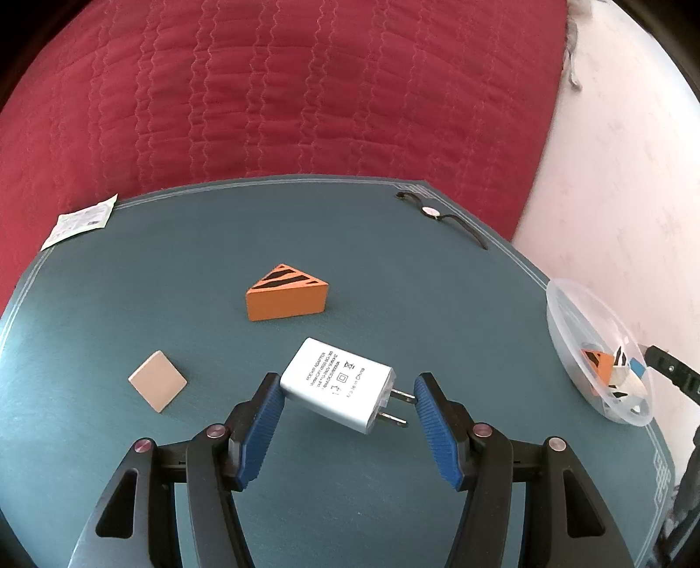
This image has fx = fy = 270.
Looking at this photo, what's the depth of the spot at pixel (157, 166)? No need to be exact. 33 cm
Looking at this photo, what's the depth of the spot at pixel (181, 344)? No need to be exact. 17 cm
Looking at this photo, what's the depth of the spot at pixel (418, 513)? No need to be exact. 11 cm
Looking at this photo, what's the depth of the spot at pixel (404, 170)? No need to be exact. 53 cm
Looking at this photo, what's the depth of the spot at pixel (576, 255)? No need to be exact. 65 cm
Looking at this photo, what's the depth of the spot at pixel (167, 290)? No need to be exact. 20 cm
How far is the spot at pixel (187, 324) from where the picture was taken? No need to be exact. 18 cm
